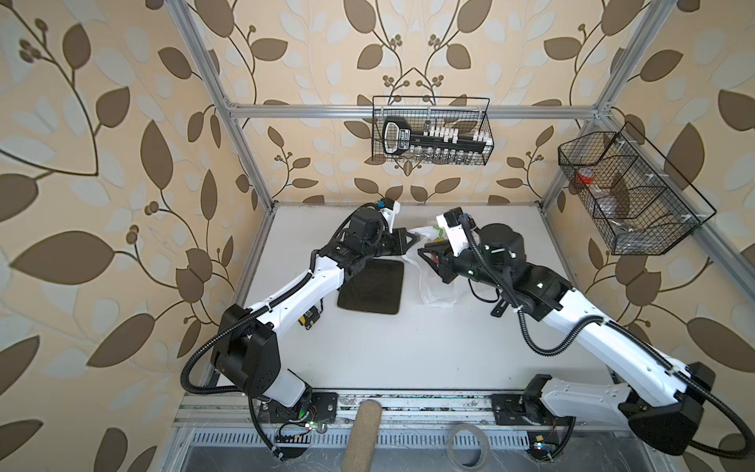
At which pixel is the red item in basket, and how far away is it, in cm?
(584, 175), 89.5 cm
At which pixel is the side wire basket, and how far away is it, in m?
(642, 205), 0.738 m
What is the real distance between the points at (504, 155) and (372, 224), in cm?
70.1
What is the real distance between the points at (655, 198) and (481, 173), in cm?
54.3
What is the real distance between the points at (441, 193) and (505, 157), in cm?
28.1
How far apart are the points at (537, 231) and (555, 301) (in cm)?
79.2
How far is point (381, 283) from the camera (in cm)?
98.4
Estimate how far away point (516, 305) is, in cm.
47.5
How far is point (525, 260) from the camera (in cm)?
51.3
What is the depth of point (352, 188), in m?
1.206
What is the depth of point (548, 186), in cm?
118.8
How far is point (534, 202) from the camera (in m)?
1.262
